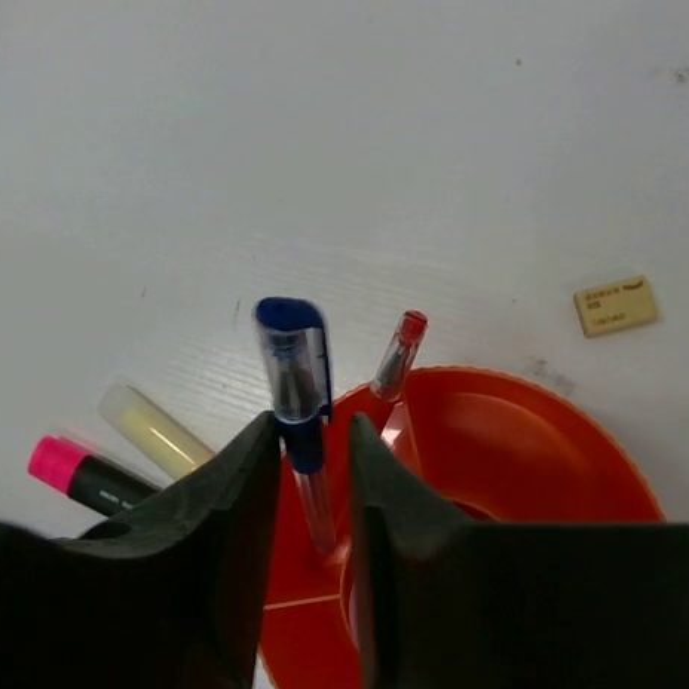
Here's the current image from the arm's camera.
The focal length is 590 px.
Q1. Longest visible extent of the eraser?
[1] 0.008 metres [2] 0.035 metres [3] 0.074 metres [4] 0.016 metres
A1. 2

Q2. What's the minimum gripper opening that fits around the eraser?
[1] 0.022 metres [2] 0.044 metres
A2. 1

